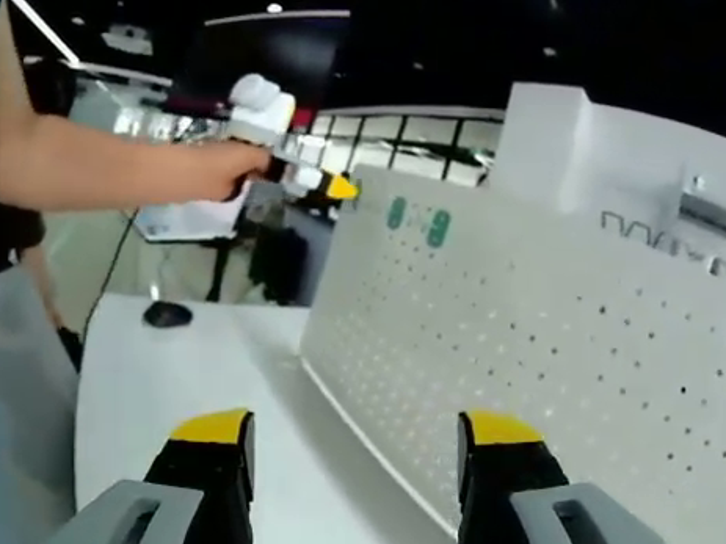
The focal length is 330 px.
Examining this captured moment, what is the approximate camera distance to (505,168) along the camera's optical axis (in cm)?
261.4

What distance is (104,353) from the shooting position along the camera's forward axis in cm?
38.7

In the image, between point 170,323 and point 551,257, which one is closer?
point 551,257

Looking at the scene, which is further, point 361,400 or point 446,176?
point 446,176

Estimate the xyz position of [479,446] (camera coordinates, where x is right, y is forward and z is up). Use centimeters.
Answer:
(3.3, 8.2, -5.0)

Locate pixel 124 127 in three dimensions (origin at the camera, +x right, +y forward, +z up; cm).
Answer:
(-399.3, 412.1, 238.5)

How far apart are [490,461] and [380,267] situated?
383 millimetres

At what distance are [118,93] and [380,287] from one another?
6.13 m

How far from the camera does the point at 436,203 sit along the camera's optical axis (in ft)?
1.26

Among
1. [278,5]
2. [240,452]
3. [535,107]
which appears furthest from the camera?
[278,5]

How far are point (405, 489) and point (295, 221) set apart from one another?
9.034 feet

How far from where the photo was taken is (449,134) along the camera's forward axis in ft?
13.12

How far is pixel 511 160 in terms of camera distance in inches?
101.24

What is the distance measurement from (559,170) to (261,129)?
8.617 feet

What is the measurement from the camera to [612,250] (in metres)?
0.22

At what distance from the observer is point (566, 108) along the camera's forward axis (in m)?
2.15

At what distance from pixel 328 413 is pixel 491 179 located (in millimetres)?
2747

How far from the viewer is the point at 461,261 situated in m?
0.35

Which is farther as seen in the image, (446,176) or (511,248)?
(446,176)

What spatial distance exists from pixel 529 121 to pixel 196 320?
9.605 ft

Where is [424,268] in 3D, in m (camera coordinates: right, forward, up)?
(0.073, 0.392, 0.003)

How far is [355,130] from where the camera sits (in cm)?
500.3

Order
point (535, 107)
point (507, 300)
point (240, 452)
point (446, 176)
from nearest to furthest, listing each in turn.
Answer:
point (240, 452) < point (507, 300) < point (535, 107) < point (446, 176)
